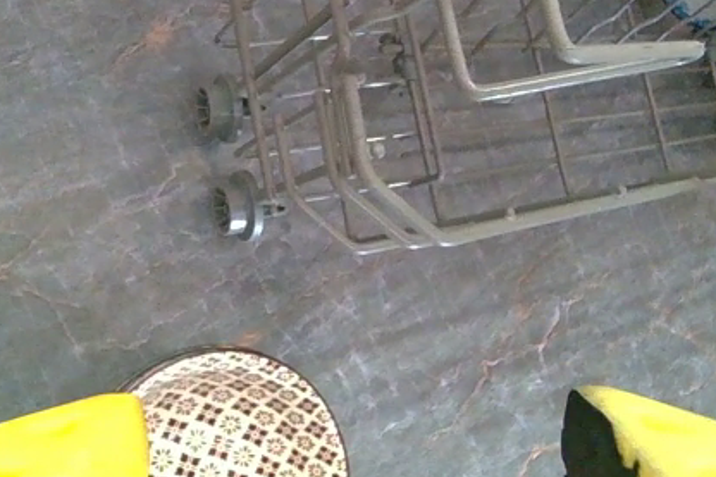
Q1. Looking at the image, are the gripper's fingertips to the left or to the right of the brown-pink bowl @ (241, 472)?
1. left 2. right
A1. 2

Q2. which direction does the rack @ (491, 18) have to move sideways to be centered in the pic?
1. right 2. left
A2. 2

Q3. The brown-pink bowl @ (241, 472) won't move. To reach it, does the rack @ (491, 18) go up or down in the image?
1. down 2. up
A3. 1

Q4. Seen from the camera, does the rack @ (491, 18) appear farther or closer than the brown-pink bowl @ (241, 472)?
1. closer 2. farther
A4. 2

